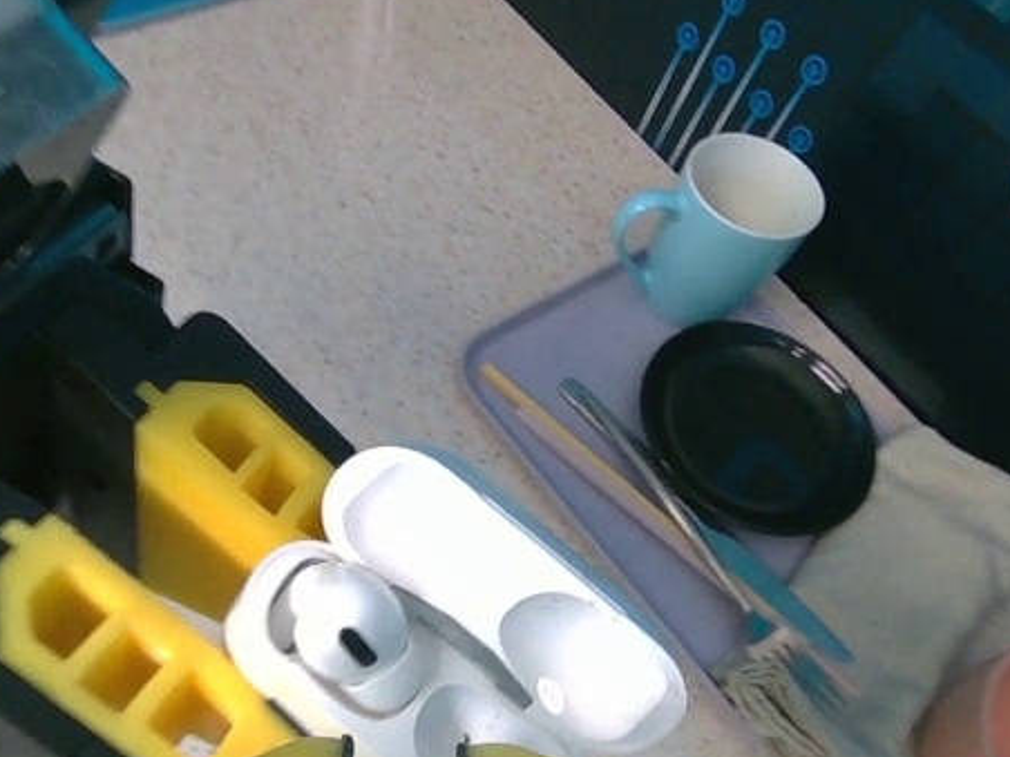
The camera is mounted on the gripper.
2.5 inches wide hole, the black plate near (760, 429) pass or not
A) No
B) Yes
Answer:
A
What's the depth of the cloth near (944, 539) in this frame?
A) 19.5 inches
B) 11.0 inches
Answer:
A
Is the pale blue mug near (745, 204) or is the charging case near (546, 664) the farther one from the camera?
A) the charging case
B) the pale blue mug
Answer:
B
